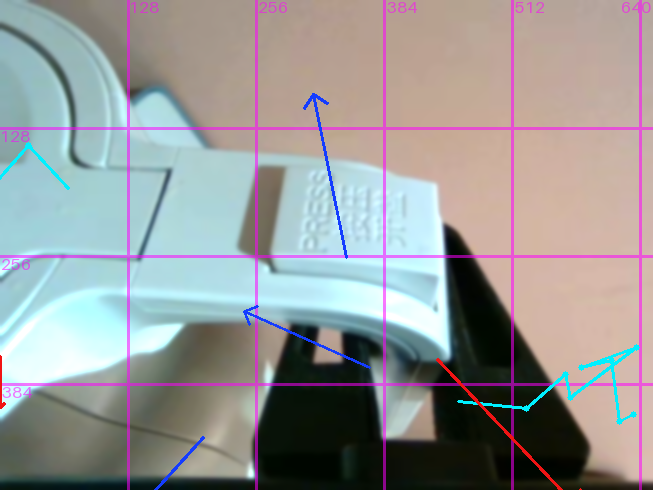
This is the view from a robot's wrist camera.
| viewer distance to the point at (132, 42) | 28 centimeters |
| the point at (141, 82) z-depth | 30 centimeters |
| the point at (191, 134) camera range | 29 centimeters |
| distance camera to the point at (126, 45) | 28 centimeters |
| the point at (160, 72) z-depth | 29 centimeters |
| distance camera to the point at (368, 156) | 29 centimeters |
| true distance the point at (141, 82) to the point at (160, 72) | 2 centimeters |
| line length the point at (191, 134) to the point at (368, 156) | 12 centimeters |
